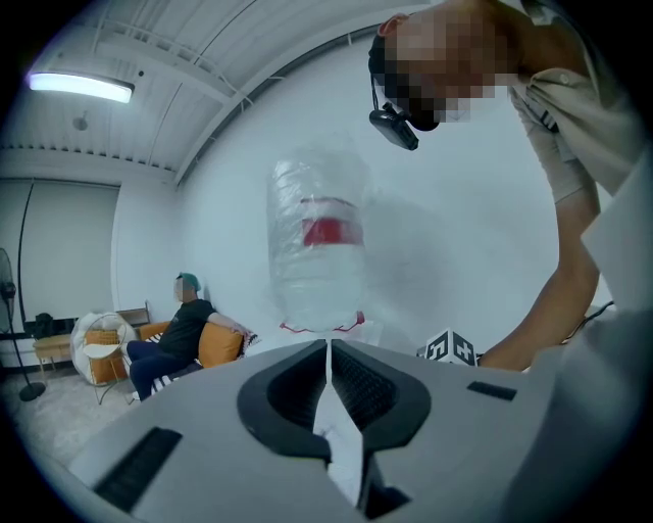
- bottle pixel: (316, 245)
